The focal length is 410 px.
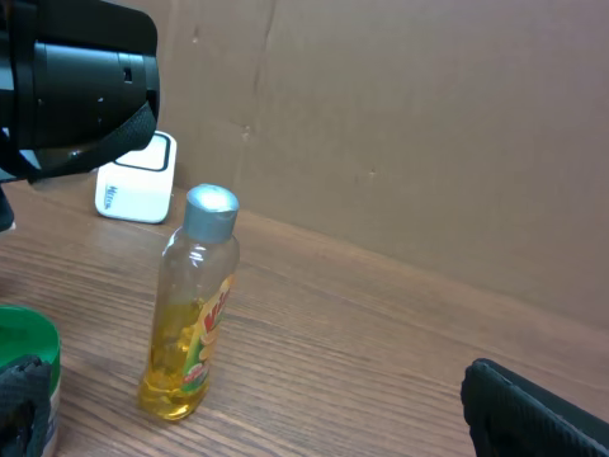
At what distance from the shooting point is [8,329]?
0.190 m

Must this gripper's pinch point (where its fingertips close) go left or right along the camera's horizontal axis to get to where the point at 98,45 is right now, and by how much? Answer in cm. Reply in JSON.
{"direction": "left", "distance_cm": 8.0}

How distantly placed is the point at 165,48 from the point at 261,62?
143 millimetres

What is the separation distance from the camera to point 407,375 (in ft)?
1.330

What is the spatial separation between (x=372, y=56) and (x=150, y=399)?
47.7 centimetres

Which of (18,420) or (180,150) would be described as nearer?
(18,420)

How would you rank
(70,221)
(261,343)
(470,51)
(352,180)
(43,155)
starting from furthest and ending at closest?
(352,180) > (470,51) > (70,221) > (261,343) > (43,155)

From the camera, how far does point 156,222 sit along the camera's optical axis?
51.5 centimetres

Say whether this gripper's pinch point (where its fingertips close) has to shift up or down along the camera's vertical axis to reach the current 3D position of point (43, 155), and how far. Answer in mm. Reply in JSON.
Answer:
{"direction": "up", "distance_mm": 70}

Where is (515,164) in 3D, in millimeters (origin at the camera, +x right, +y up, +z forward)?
(280, 86, 574)

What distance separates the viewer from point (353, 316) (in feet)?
1.530

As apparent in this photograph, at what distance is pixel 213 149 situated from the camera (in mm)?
619

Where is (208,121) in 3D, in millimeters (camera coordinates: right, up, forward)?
(-144, 160, 604)

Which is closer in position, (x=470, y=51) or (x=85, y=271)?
(x=85, y=271)

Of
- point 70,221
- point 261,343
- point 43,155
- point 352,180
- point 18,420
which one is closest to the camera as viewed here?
point 18,420

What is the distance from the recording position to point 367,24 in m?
0.532

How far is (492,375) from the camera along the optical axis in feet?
0.289

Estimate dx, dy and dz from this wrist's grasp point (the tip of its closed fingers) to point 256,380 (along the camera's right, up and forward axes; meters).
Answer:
(-0.031, -0.091, 0.245)

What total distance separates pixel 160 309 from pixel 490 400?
20.7cm

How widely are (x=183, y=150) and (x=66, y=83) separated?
47.8 cm

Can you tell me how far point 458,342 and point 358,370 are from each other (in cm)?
15.9

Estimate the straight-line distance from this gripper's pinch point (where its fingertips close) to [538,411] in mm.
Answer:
53

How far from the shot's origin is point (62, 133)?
170mm

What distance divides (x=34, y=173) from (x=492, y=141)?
0.537m

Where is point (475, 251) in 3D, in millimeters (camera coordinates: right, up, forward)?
(248, -34, 626)

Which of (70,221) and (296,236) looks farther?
(296,236)

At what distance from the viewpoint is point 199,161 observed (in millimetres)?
630
